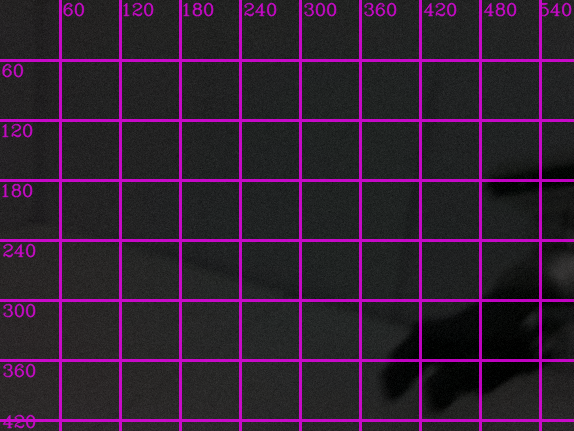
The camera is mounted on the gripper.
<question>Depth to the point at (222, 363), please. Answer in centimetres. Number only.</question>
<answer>69.7</answer>
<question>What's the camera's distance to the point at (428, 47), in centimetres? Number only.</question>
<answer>83.3</answer>
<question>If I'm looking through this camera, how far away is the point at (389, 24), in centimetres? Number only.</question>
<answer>85.2</answer>
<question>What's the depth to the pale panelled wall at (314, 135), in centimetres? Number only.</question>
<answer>93.0</answer>
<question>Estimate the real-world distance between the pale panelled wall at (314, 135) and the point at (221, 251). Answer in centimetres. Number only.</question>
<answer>28.8</answer>
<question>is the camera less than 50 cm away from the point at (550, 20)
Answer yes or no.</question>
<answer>no</answer>
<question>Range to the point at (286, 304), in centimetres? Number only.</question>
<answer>91.9</answer>
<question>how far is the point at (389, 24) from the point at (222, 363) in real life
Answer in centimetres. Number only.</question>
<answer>56.4</answer>
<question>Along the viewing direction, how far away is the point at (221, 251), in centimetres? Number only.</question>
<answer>103.9</answer>
